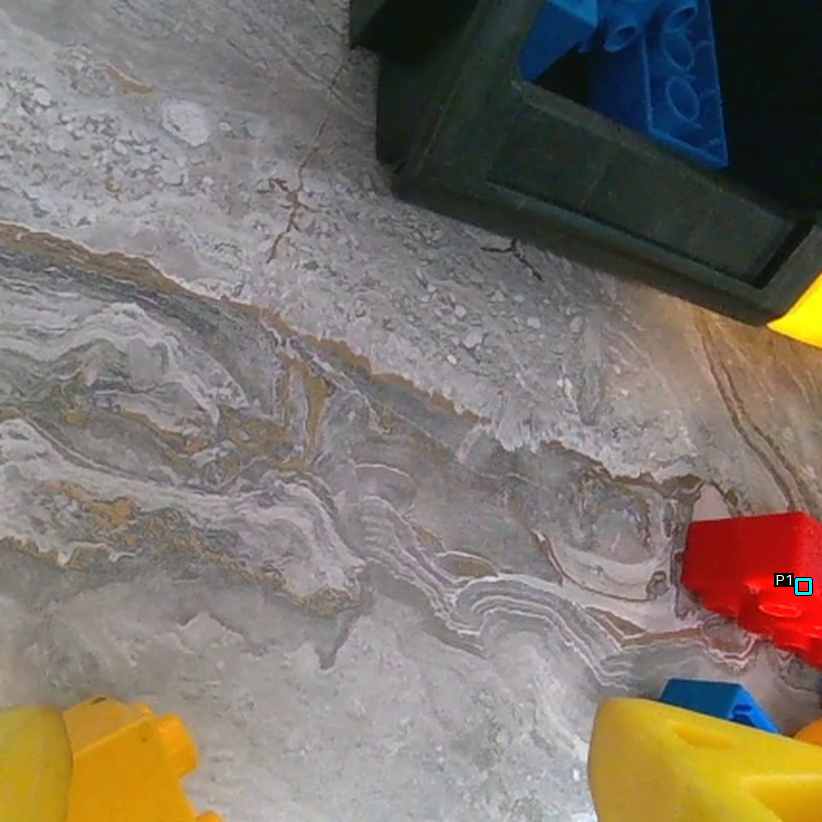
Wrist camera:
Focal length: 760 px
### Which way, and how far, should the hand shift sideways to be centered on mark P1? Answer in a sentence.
For the fingers to line up with mark P1, the hand should shift 11.7 centimetres to the right.

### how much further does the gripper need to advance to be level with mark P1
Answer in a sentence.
To be level with mark P1, the gripper must still advance 8.4 centimetres.

